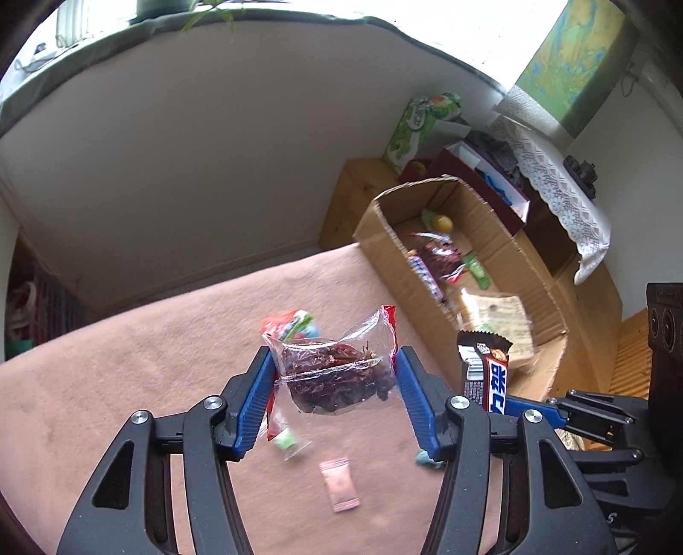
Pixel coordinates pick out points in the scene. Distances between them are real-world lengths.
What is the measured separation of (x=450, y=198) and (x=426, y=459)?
0.316 metres

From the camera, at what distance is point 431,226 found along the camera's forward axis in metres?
0.313

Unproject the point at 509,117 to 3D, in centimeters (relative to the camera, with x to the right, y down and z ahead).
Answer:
(72.3, -69.6, 75.1)

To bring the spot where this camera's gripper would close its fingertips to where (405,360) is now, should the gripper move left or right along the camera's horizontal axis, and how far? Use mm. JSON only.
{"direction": "right", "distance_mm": 29}

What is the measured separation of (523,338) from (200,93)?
0.644 meters

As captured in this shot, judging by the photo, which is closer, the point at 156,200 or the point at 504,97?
the point at 156,200

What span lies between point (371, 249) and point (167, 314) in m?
0.203

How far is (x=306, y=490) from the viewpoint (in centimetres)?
16.1

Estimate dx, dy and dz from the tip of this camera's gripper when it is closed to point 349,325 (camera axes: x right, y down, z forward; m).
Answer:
(0.012, 0.003, 0.106)

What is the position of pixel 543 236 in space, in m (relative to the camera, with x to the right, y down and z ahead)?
(1.082, -0.249, 1.044)

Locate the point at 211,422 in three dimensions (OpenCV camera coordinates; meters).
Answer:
(-0.038, 0.042, 0.065)

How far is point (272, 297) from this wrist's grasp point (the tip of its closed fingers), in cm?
11.6

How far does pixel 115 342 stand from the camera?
0.167 metres

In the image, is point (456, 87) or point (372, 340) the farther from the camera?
point (456, 87)

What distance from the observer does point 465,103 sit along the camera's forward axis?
26.76 inches

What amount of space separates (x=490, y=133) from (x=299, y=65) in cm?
87.6

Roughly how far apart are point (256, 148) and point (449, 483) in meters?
0.678

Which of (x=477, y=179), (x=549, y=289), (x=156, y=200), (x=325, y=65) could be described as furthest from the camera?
(x=549, y=289)

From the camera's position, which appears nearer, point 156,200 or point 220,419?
point 220,419

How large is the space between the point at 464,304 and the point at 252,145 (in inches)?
22.52

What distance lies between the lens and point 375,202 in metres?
0.233

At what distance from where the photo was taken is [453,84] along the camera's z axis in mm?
586

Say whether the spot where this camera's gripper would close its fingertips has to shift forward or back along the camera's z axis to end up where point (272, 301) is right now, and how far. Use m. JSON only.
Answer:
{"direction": "forward", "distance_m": 0.097}

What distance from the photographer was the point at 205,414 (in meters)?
0.067

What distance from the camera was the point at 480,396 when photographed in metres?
0.122

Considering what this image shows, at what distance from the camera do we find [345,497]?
163 millimetres

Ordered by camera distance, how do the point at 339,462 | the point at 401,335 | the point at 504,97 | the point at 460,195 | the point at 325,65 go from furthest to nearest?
the point at 504,97
the point at 325,65
the point at 460,195
the point at 401,335
the point at 339,462
